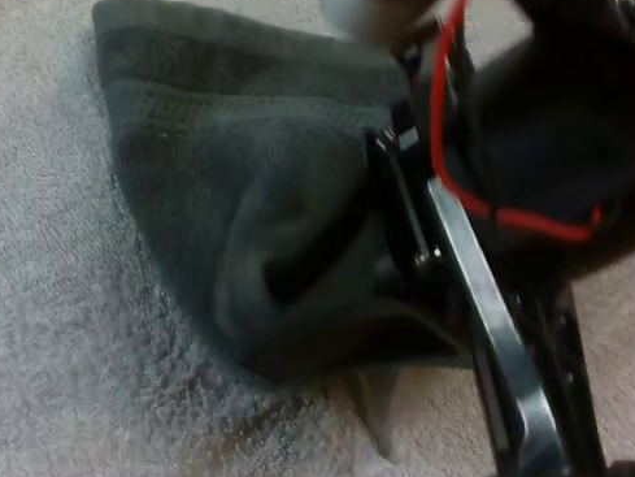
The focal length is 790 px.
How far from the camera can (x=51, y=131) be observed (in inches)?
11.47

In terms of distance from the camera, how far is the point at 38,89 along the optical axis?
0.978 feet

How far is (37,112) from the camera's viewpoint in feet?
0.96

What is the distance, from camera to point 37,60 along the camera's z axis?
303mm
